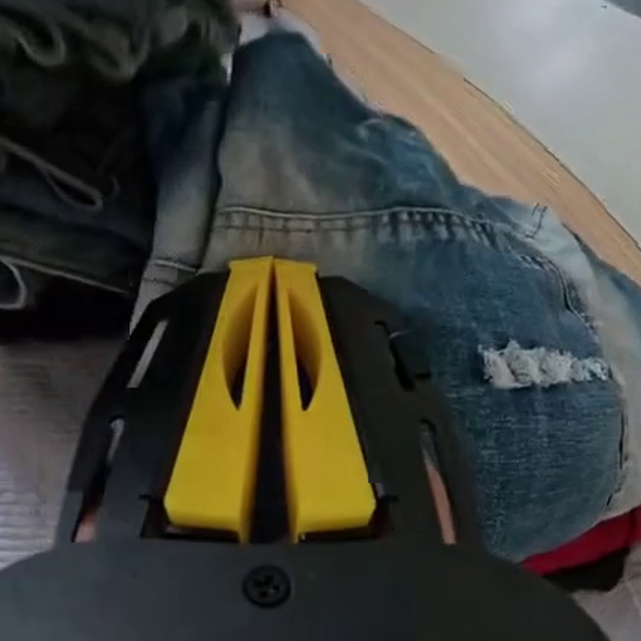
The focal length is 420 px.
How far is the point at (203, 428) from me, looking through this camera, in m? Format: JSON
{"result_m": 0.072}
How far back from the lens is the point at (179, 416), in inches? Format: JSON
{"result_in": 2.9}
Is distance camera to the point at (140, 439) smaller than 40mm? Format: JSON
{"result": false}
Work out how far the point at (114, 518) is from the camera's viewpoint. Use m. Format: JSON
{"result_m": 0.057}
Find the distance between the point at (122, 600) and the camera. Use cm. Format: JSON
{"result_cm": 4.4}
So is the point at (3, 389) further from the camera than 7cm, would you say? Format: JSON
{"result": true}
